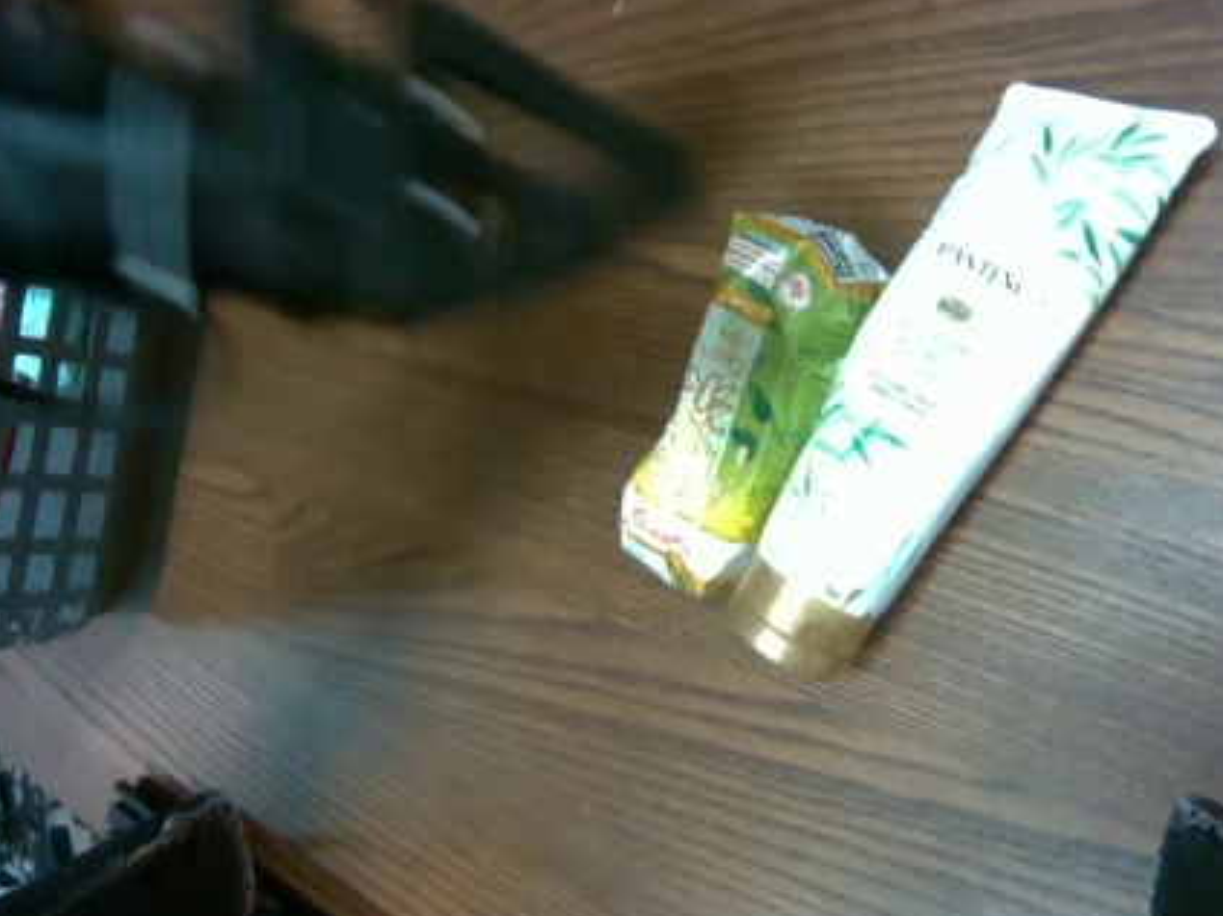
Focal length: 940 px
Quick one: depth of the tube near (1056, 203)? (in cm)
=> 29.5
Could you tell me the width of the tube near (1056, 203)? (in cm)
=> 5.9
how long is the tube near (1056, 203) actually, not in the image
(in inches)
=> 8.4
